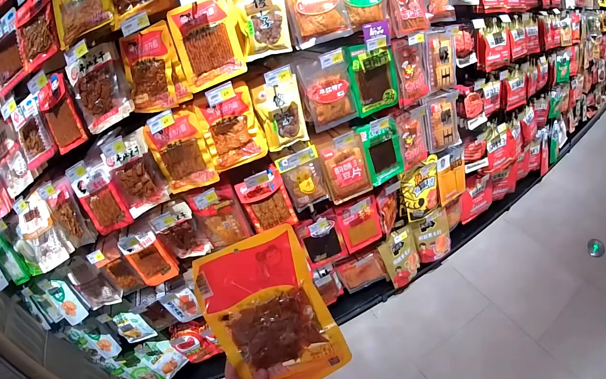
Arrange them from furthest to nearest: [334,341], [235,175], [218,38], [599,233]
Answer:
[599,233], [235,175], [218,38], [334,341]

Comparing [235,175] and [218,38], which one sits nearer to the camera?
[218,38]

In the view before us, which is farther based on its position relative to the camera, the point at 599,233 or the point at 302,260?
the point at 599,233

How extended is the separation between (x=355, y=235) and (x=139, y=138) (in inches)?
38.63

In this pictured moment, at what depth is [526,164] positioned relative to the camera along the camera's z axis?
1.72 meters

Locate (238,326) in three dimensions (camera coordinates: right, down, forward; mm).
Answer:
(-104, 207, 404)

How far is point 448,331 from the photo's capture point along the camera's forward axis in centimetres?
130.3

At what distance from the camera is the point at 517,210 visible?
1.70 meters

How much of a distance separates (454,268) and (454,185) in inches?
21.46

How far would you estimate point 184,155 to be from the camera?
88.4 centimetres

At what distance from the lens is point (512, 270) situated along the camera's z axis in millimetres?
1353

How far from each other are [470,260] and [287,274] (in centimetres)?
156.1

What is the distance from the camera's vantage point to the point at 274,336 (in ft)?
1.31

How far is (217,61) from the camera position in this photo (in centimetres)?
75.8

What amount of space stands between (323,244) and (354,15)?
3.136 feet

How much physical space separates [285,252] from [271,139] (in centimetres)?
60.5

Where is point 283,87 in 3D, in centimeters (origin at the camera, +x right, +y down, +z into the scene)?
(-7.1, -32.8, 91.4)

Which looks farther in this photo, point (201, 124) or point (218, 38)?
point (201, 124)

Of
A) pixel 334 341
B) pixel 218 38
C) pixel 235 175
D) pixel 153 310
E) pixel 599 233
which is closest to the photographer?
pixel 334 341

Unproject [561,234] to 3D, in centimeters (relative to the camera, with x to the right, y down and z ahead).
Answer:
(172.8, 37.3, 140.7)

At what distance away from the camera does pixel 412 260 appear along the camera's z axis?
151.9 centimetres

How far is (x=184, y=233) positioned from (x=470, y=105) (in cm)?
135.0

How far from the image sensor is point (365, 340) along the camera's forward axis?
144.8cm
